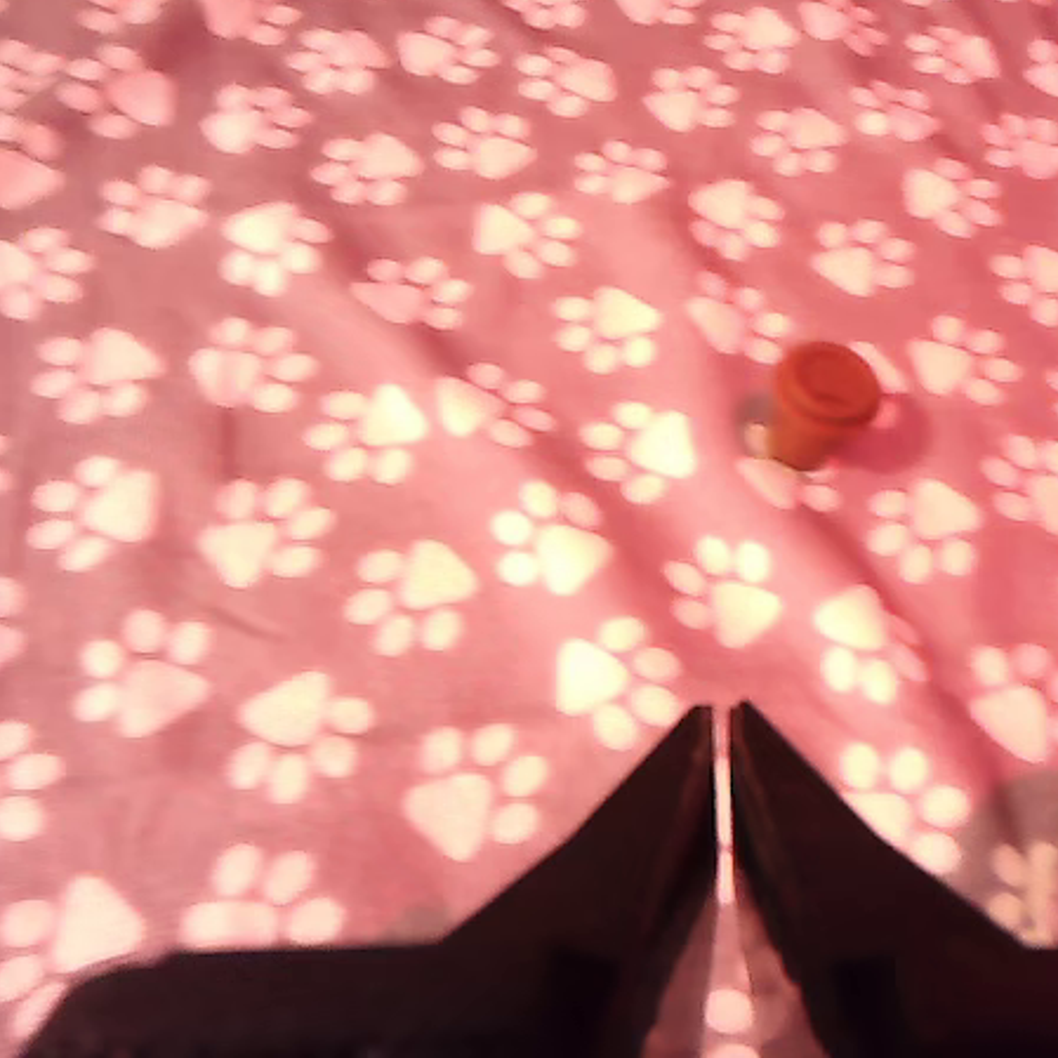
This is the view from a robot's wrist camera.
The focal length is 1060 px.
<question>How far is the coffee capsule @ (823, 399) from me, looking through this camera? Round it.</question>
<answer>Its depth is about 28 centimeters.</answer>
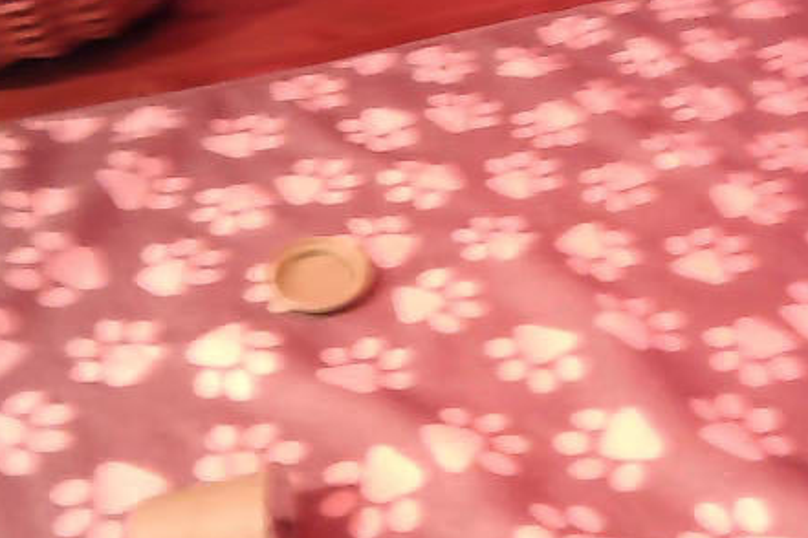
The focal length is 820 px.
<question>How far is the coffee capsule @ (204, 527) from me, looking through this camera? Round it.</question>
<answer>Its depth is about 21 centimeters.</answer>
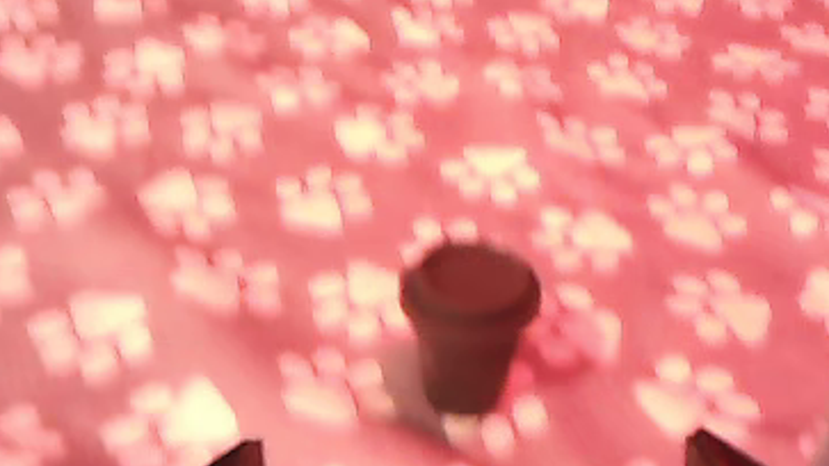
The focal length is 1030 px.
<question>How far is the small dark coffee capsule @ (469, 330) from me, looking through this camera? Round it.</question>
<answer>Its depth is about 25 centimeters.</answer>
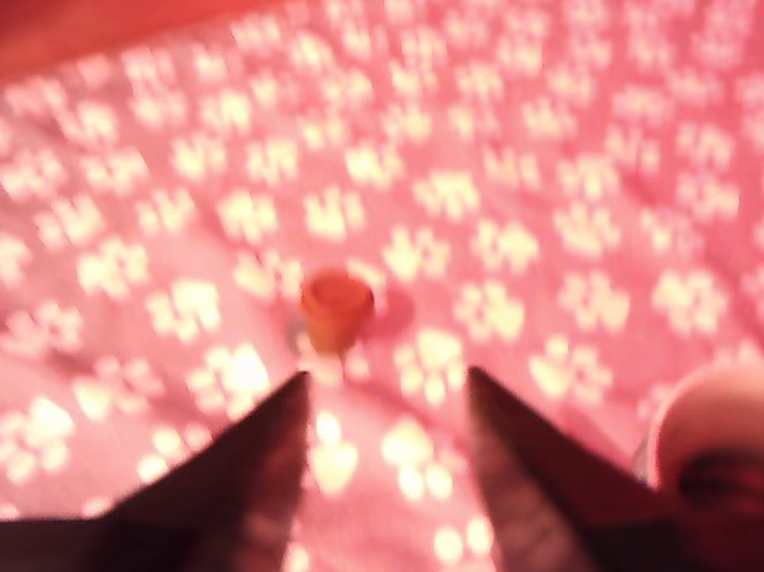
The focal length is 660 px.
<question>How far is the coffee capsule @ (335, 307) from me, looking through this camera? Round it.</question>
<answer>Its depth is about 26 centimeters.</answer>
